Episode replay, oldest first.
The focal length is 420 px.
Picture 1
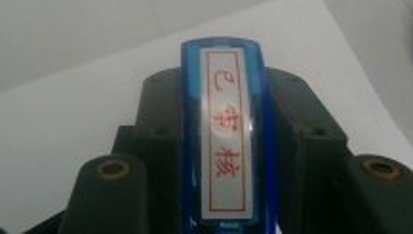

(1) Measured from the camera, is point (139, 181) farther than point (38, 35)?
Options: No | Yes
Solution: No
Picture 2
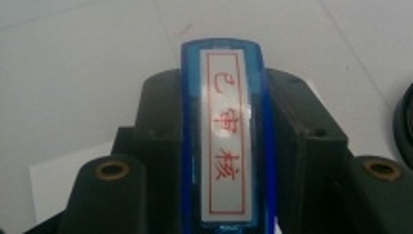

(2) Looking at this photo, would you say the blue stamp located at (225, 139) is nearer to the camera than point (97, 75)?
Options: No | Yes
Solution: Yes
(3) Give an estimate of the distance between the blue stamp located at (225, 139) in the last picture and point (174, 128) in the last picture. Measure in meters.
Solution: 0.011m
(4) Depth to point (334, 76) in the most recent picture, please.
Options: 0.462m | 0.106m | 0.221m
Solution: 0.221m
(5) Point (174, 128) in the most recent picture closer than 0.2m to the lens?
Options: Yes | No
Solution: Yes
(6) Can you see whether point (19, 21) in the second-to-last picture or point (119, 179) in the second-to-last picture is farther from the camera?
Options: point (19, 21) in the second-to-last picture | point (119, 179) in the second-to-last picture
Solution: point (19, 21) in the second-to-last picture
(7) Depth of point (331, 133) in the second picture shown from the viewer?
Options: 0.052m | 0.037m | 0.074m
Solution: 0.074m
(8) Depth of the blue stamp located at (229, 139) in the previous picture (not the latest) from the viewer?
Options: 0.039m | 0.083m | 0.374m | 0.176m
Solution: 0.083m
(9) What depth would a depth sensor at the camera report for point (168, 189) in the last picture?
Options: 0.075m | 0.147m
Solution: 0.075m
